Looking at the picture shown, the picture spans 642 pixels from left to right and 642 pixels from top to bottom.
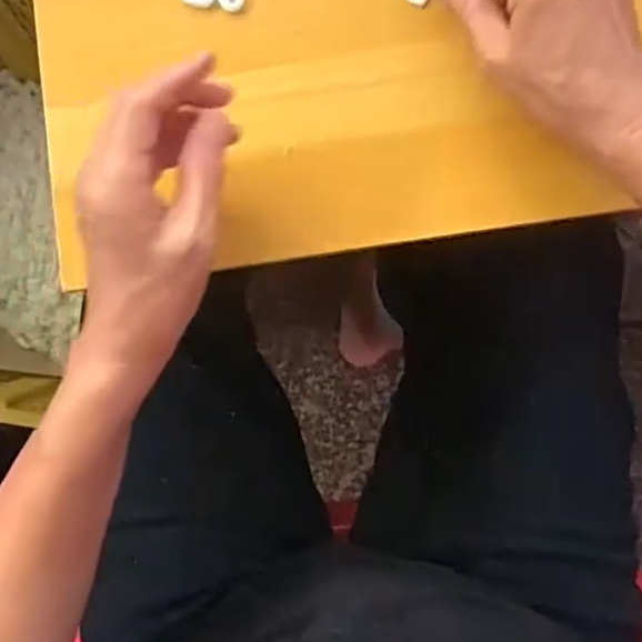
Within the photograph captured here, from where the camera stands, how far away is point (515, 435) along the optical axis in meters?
0.502

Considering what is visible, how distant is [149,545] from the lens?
1.653 ft

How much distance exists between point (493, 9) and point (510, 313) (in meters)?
0.220

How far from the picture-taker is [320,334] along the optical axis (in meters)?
0.912

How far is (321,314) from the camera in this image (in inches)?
35.87

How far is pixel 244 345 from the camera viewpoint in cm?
53.4

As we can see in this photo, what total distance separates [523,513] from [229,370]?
0.738 ft

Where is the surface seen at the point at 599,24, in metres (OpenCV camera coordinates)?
(0.125, -0.140, 0.321)

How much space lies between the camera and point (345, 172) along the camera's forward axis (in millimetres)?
390

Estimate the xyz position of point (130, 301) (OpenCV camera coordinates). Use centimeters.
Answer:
(-8.8, -1.1, 30.0)

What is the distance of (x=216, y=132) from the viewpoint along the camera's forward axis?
30.5cm

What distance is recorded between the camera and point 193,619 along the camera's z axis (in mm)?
497

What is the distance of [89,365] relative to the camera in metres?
0.309

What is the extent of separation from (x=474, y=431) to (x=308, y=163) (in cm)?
23.9

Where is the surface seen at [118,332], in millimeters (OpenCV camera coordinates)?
(-95, 3, 304)
